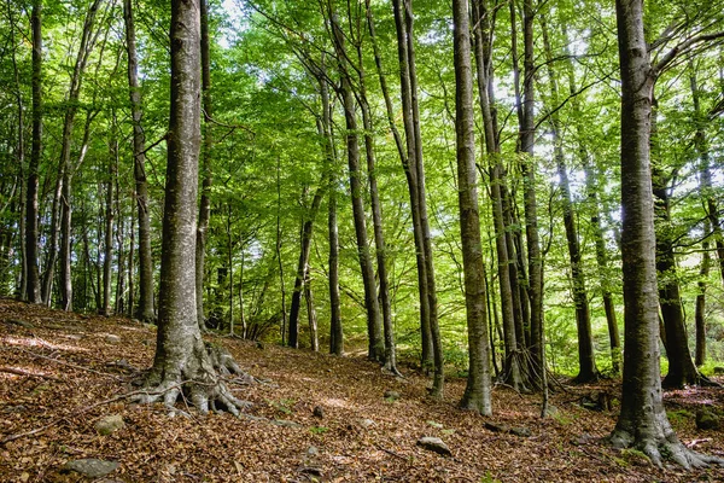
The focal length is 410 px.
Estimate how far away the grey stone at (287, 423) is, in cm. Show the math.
Opposite edges: (271, 421), (300, 425)
Physical size ≈ 34.4 cm
Size in the image = √((300 − 271)² + (425 − 421)²) = 29 px
Depth = focal length × physical size ÷ size in the image = 410 × 34.4 ÷ 29 = 486.3 cm
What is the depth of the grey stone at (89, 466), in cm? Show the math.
Opposite edges: (64, 466), (119, 466)
Physical size ≈ 38.2 cm
Size in the image = 119 − 64 = 55 px
Depth = focal length × physical size ÷ size in the image = 410 × 38.2 ÷ 55 = 284.8 cm
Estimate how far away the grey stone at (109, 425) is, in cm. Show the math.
Opposite edges: (95, 430), (123, 418)
Physical size ≈ 25.4 cm
Size in the image = √((123 − 95)² + (430 − 418)²) = 30 px
Depth = focal length × physical size ÷ size in the image = 410 × 25.4 ÷ 30 = 347.1 cm
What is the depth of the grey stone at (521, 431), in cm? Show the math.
Opposite edges: (509, 430), (531, 433)
Physical size ≈ 33.7 cm
Size in the image = √((531 − 509)² + (433 − 430)²) = 22 px
Depth = focal length × physical size ÷ size in the image = 410 × 33.7 ÷ 22 = 628.0 cm
